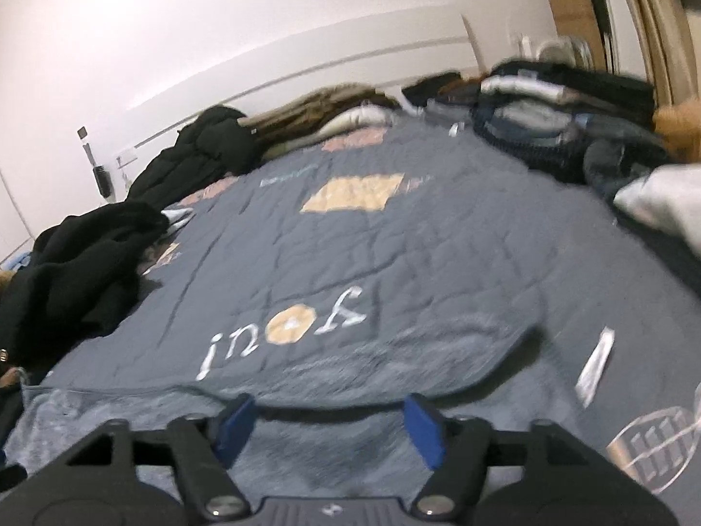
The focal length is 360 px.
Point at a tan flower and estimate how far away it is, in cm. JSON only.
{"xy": [287, 330], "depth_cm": 39.4}
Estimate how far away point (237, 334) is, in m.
0.419
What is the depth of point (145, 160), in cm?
156.0
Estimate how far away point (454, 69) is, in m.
1.302
